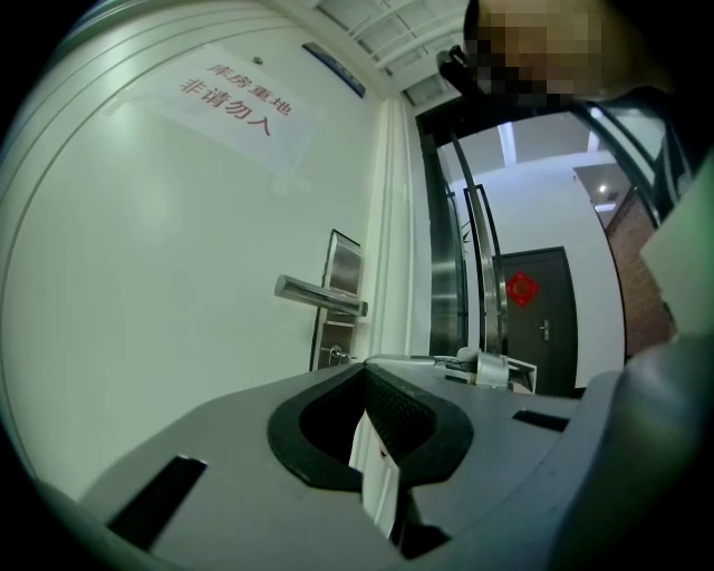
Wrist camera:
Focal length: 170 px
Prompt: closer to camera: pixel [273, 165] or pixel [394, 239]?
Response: pixel [273, 165]

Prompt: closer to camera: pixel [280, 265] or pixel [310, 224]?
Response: pixel [280, 265]

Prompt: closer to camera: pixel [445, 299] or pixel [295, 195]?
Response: pixel [295, 195]

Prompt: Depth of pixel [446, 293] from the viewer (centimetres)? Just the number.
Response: 56.1

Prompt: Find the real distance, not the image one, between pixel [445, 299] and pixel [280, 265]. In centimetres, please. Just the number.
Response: 54.3

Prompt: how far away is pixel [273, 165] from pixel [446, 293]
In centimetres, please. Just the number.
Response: 60.8

